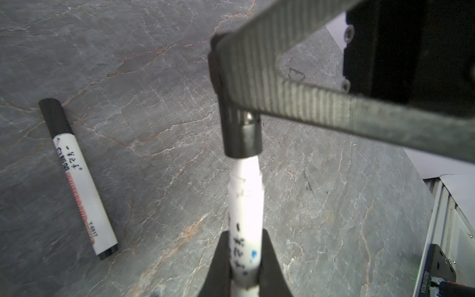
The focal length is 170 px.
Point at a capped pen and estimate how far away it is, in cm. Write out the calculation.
Position in the image: (77, 177)
Edges: (49, 98), (109, 255)
Size in the image = sqrt((109 - 49)^2 + (255 - 98)^2) = 168 px
Physical size: about 13.6 cm
Depth = focal length * physical size / size in the image = 170 * 13.6 / 168 = 13.8 cm
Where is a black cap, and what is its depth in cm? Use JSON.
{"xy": [242, 136], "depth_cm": 5.1}
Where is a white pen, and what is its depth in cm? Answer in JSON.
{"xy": [245, 205], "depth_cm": 5.7}
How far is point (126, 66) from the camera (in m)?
0.194
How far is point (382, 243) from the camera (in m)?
0.285
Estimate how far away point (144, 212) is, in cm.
15.9
